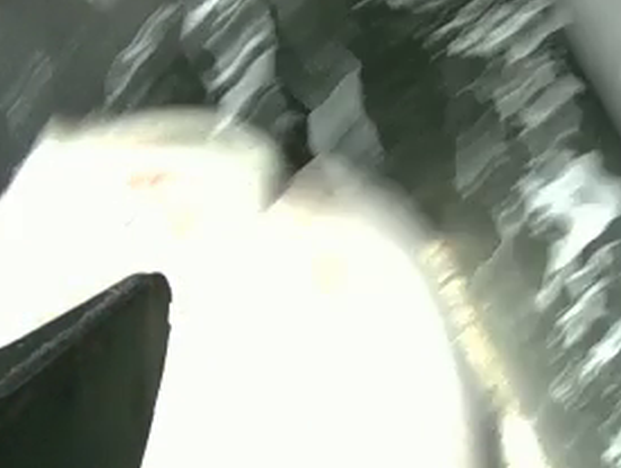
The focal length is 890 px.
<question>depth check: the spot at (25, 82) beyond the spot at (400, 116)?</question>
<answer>yes</answer>
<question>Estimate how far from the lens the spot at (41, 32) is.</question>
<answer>18.4 in</answer>
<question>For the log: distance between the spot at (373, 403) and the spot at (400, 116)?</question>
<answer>5.2 in</answer>
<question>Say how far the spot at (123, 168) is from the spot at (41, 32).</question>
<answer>3.2 in</answer>
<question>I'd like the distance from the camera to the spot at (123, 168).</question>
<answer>18.2 in</answer>
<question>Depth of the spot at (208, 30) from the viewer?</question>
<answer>16.6 in</answer>
